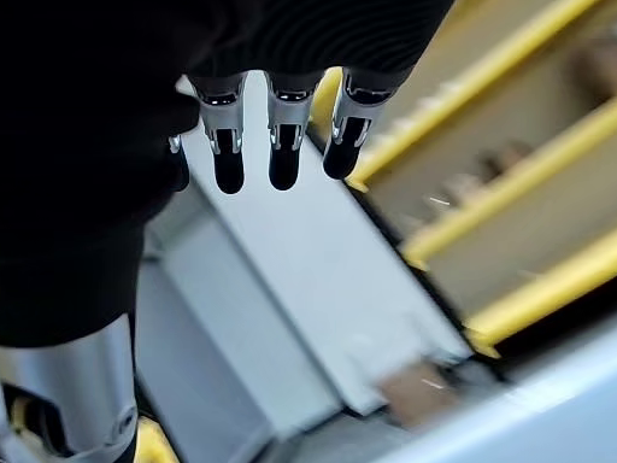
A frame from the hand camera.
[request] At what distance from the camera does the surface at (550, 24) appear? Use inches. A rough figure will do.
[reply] The surface at (550, 24) appears at a camera distance of 44 in.
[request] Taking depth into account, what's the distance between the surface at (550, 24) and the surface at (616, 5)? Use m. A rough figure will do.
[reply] As the crow flies, the surface at (550, 24) to the surface at (616, 5) is 0.19 m.
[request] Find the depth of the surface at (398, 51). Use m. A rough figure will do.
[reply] From the viewpoint of this photo, the surface at (398, 51) is 0.09 m away.
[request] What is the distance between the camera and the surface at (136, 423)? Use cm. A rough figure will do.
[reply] In this image, the depth of the surface at (136, 423) is roughly 8 cm.
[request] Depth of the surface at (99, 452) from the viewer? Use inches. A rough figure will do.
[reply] From the lens, the surface at (99, 452) is about 3 in away.
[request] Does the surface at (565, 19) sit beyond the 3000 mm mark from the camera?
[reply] No.
